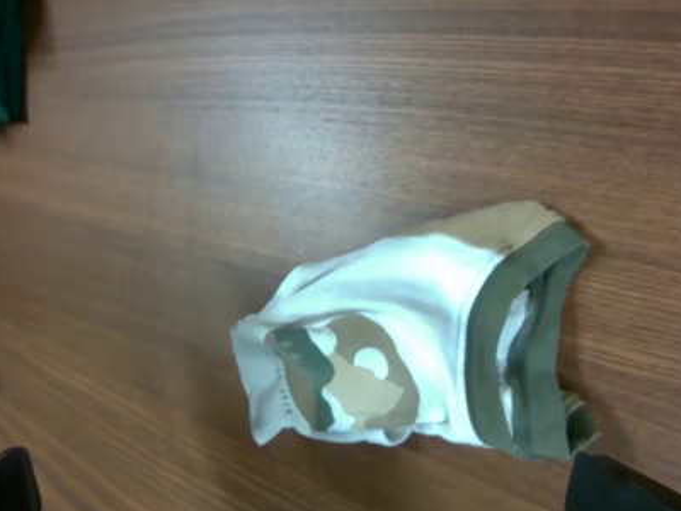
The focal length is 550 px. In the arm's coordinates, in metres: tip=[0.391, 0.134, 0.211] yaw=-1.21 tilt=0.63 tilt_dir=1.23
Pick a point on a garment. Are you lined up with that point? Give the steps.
Garment: pixel (397, 346)
Where the gripper would land if lowered straight down: (511, 338)
Gap right in the image ≈ -0.051 m
Gap up in the image ≈ -0.007 m
Image right, in the arm's axes = (cos(yaw), sin(yaw)) = (cos(-1.21), sin(-1.21)) = (0.353, -0.936)
Image up, in the arm's axes = (-sin(yaw), cos(yaw)) = (0.936, 0.353)
Move = gap right · image right + gap up · image up = -0.051 · (0.353, -0.936) + (-0.007) · (0.936, 0.353) = (-0.025, 0.045) m
New position = tip + move = (0.391, 0.134) + (-0.025, 0.045) = (0.366, 0.179) m
Distance to move = √((-0.025)² + 0.045²) = 0.051 m
Lined up (within 0.02 m)? 0.051 ≥ 0.02, so no
